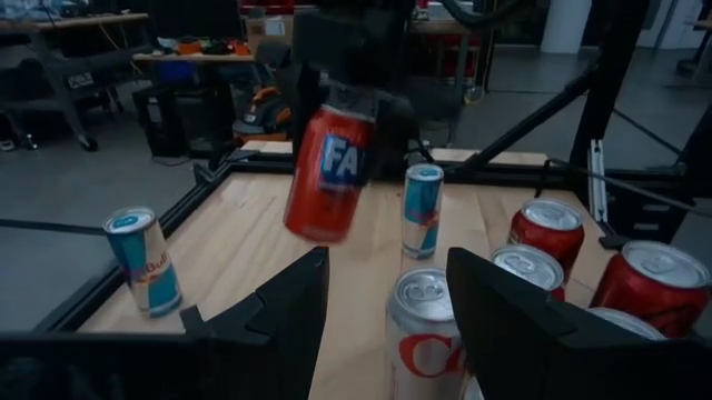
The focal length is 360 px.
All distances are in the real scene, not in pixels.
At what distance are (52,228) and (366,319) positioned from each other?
2494 millimetres

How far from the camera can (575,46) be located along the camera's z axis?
16.845 feet

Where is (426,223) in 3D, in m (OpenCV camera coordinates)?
(0.097, 0.029, 0.513)

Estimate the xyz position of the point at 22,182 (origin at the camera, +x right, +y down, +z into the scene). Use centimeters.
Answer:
(-249.9, -15.5, 265.7)

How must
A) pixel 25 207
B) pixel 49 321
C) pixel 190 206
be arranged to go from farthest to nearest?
pixel 25 207
pixel 190 206
pixel 49 321

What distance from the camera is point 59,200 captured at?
2.423 meters

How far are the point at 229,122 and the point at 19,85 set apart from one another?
1.847 meters

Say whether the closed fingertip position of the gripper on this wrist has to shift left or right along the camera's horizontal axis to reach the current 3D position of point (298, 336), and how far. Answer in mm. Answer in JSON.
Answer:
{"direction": "left", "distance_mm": 22}

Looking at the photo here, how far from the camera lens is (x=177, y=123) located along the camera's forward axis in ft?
9.392

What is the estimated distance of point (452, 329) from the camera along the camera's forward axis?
23.7 cm

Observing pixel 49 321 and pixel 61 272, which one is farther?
pixel 61 272

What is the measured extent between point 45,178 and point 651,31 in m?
7.449

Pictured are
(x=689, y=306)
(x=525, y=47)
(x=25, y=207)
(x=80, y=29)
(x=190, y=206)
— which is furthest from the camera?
(x=525, y=47)

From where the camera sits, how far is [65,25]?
279.5 cm

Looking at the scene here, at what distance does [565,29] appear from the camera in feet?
16.602

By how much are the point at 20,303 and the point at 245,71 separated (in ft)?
8.339

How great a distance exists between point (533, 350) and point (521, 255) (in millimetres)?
251

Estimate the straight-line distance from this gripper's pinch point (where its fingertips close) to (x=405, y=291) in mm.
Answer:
160

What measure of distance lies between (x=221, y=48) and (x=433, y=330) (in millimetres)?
3104

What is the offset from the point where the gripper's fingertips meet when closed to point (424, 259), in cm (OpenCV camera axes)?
(9.0, 6.5, 43.5)

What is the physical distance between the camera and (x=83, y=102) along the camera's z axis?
343.9 cm

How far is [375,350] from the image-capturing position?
0.409 m

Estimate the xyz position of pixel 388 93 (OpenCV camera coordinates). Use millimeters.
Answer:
(25, -89, 293)

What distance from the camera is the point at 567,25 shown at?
5.032 meters

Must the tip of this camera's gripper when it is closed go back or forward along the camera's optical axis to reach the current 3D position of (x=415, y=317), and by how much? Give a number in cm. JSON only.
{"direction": "forward", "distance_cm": 13.3}

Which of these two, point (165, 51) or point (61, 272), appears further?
point (165, 51)
